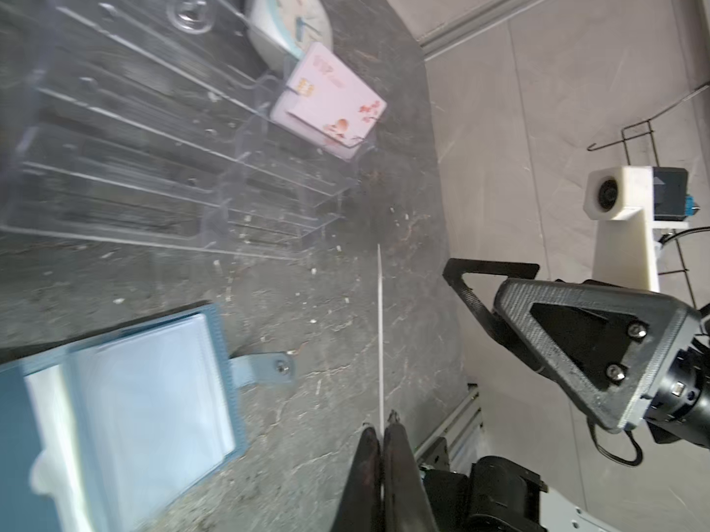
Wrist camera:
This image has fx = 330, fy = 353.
- camera range to the surface at column 538, row 56: 24.7 inches.
- real distance the surface at column 538, row 56 to the surface at column 605, row 88: 5.7 inches.
- depth gap the surface at column 568, row 194 vs the surface at column 319, row 376: 10.6 inches.
- Euclidean distance the surface at column 355, row 337 to the surface at column 316, row 340: 2.6 inches.
- the surface at column 316, row 340 depth (from camera): 13.2 inches.
- camera depth of the surface at column 605, row 88: 22.1 inches.
- the surface at column 355, row 337 observed depth: 15.2 inches.
- camera range to the surface at column 73, row 457: 7.0 inches.
